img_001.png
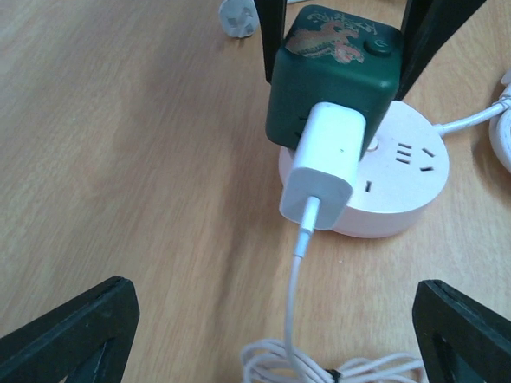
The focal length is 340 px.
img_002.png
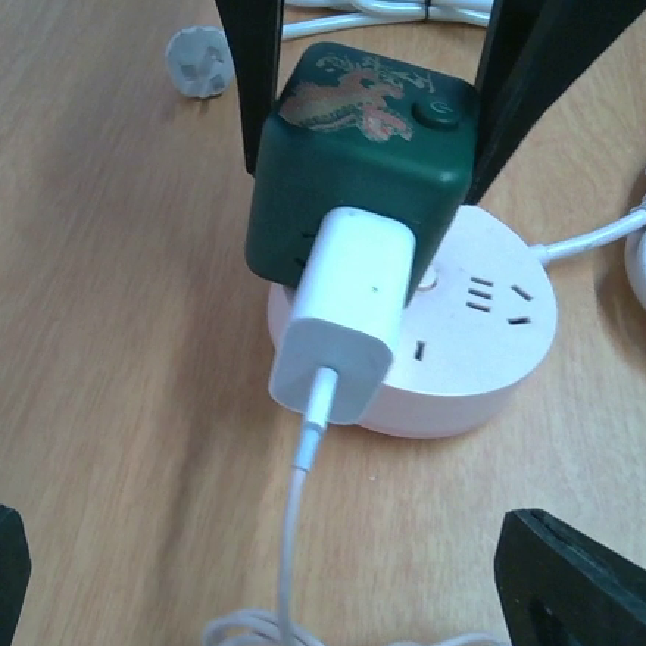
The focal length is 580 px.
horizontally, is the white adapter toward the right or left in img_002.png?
right
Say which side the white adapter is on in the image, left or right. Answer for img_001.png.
right
